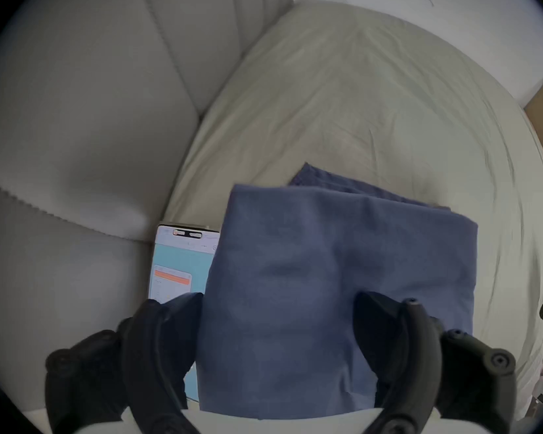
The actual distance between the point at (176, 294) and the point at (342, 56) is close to 40.2 cm.
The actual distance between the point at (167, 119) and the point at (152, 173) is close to 5.4 cm.
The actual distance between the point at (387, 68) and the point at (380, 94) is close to 9.9 cm.
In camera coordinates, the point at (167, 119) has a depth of 14.8 cm.
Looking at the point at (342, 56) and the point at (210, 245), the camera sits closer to the point at (210, 245).
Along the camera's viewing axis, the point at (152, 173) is 15.1 cm out.
